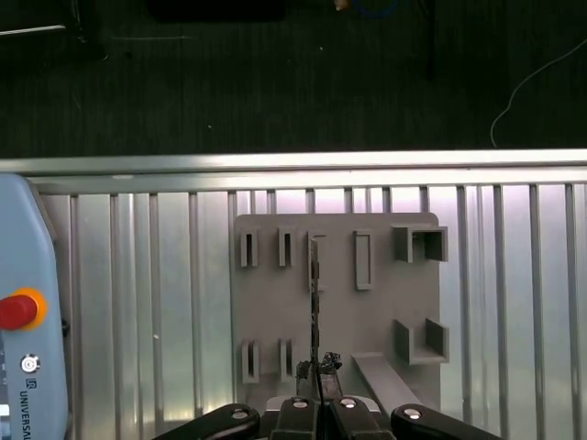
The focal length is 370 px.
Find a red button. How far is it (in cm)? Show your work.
Position in the image: (19, 307)
Edges: (18, 295), (18, 328)
Span in pixels = 328 − 295 = 33 px
True span ≈ 2.8 cm
Distance = focal length × true span ÷ span in pixels = 370 × 2.8 ÷ 33 = 31.4 cm
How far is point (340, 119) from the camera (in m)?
1.165
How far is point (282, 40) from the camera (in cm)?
115.6
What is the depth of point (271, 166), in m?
0.368
